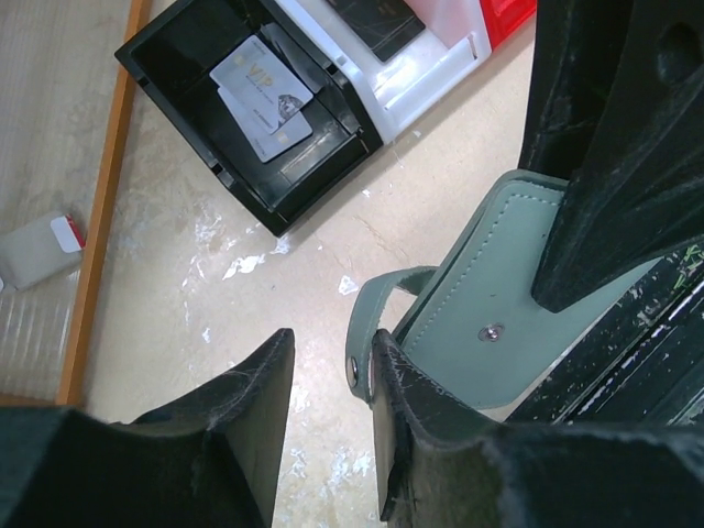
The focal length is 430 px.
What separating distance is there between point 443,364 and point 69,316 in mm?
379

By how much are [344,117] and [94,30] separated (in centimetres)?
26.8

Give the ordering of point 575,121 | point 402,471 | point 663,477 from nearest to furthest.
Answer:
point 663,477 < point 402,471 < point 575,121

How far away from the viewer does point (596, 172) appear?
9.3cm

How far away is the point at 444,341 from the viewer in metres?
0.137

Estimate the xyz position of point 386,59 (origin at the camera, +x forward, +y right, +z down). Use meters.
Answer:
(0.390, 0.027, -0.190)

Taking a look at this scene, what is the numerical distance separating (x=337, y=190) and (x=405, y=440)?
1.081ft

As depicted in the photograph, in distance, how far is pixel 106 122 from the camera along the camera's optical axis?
40.1 centimetres

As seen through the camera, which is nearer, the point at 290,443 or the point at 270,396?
the point at 270,396

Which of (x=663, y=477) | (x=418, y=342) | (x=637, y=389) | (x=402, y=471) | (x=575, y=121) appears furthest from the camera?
(x=637, y=389)

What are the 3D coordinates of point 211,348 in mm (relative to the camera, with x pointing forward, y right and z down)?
(382, -130, 72)

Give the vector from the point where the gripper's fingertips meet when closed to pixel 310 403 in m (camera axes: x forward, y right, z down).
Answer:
(0.227, -0.033, 0.094)

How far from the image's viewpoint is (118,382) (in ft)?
1.255

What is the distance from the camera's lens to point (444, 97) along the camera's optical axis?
389 millimetres

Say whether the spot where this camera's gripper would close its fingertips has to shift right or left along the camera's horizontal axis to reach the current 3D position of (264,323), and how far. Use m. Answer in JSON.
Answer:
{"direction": "left", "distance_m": 0.075}

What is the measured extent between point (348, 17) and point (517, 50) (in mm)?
159

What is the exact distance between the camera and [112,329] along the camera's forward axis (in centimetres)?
38.6

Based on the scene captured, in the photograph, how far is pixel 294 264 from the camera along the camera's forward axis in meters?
0.384

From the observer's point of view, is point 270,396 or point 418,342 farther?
point 418,342

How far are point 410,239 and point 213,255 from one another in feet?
0.585

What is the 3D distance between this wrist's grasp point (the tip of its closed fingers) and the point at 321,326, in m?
0.234

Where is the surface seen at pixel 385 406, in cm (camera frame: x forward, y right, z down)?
(11.1, 0.7, 3.6)

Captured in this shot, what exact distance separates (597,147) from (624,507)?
0.082 meters

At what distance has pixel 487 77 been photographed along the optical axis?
38.9 centimetres

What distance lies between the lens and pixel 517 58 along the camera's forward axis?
390 mm

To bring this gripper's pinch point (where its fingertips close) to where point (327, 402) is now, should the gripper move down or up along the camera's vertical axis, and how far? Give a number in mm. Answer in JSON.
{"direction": "down", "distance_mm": 93}

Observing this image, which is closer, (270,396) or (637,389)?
(270,396)
